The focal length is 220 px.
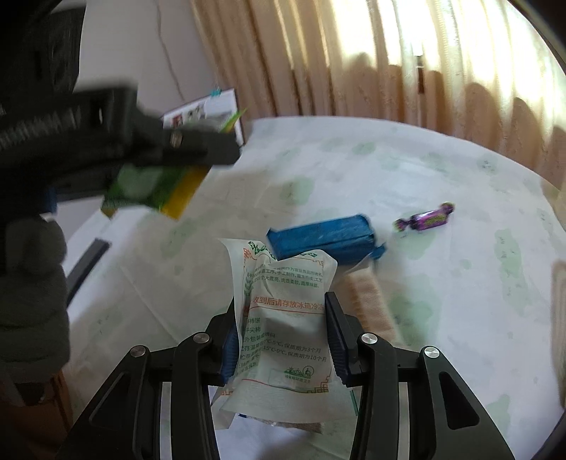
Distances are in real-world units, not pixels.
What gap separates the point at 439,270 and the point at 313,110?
90.7cm

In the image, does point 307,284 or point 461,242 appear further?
point 461,242

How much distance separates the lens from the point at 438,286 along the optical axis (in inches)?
5.64

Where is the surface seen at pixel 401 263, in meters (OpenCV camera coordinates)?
(0.102, 0.020, 0.168)

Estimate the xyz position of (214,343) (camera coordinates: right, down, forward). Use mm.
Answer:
(-26, 39, 72)

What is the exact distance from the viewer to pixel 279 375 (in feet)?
0.30

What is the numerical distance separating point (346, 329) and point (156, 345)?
0.17 m

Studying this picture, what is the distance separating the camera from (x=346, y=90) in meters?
0.69

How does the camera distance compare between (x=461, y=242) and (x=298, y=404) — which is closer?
(x=298, y=404)

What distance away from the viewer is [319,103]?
0.79 metres

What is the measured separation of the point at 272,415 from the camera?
0.08 metres

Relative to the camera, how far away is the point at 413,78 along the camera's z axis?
0.50m

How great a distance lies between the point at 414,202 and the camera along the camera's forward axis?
220 millimetres

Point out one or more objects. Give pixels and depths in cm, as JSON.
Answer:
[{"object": "blue wrapped bar", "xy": [325, 237], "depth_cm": 17.8}, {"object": "white snack pouch", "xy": [283, 318], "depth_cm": 10.6}]

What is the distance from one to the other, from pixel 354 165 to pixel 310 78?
2.279 feet

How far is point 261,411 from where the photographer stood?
78 millimetres

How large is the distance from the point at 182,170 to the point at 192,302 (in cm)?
13.5
